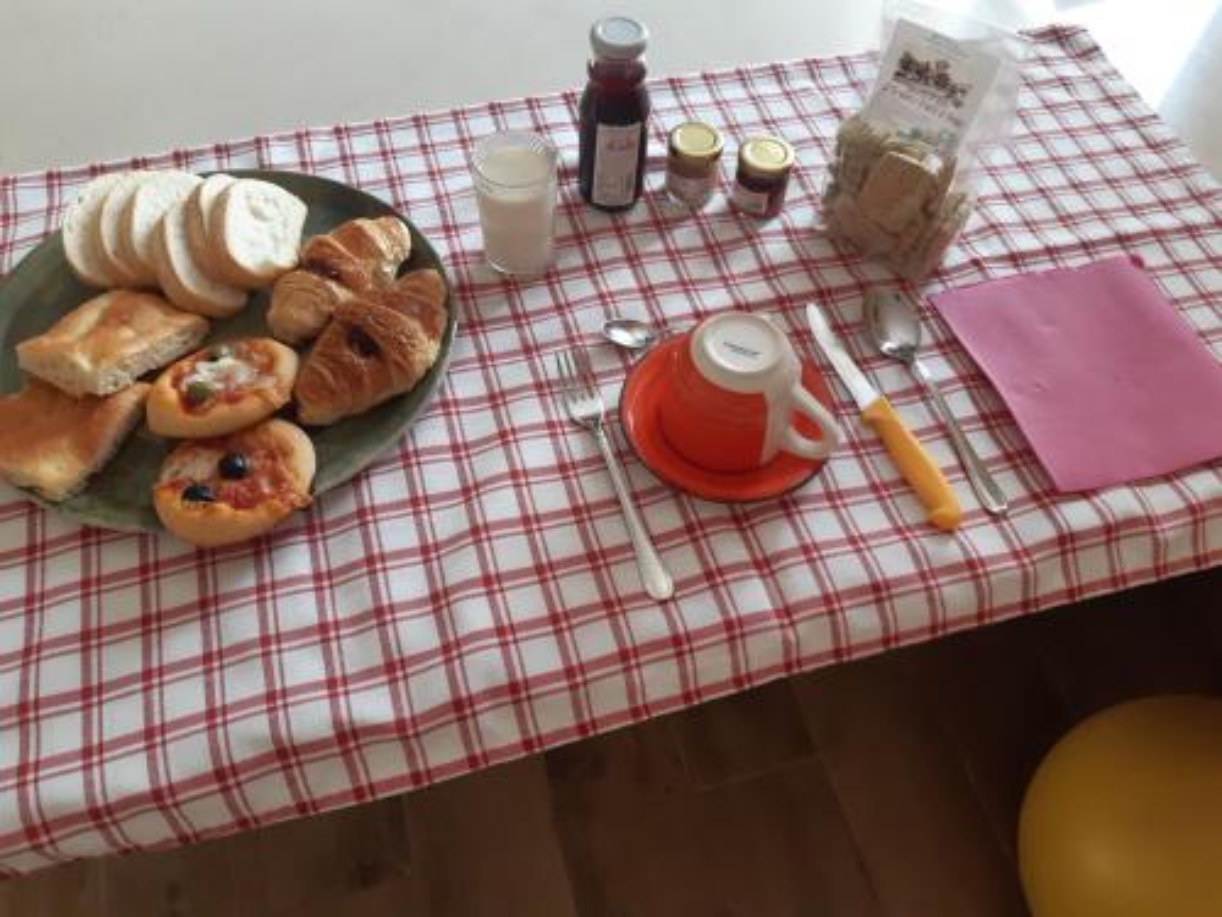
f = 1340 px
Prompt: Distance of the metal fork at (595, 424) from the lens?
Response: about 86.2 centimeters

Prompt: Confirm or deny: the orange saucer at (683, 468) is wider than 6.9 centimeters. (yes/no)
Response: yes

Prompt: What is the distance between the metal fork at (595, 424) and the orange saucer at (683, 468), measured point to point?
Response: about 6.8 centimeters

